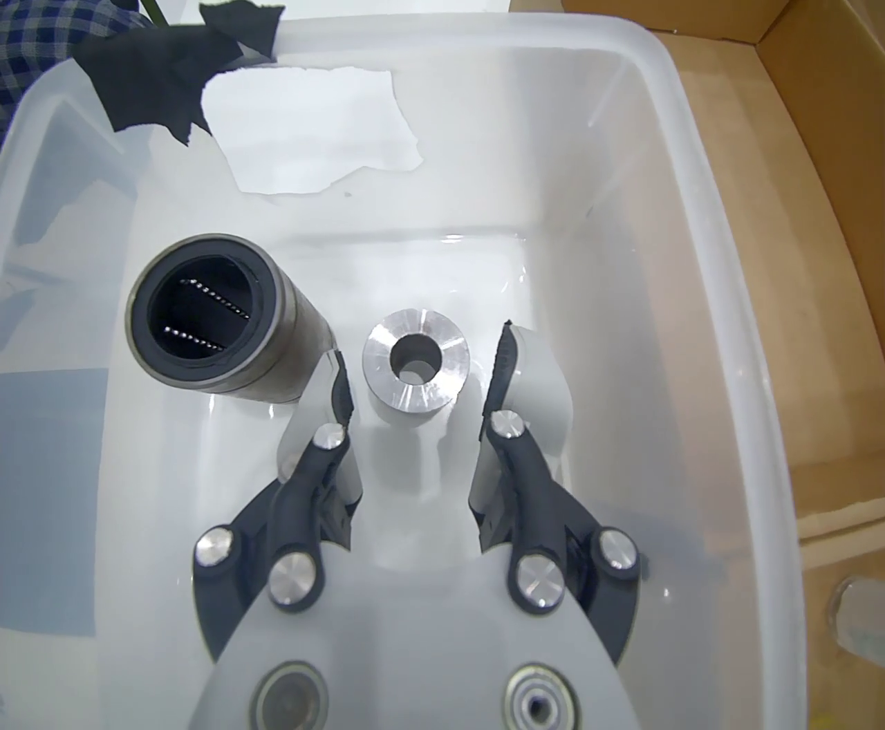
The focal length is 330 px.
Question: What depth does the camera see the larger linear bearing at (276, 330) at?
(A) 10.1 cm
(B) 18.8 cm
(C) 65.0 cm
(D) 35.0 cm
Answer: A

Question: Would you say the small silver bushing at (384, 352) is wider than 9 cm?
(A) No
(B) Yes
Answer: A

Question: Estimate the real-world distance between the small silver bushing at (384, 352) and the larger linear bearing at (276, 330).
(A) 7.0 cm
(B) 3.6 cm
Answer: B

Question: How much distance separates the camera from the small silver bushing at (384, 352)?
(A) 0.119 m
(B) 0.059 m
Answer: A

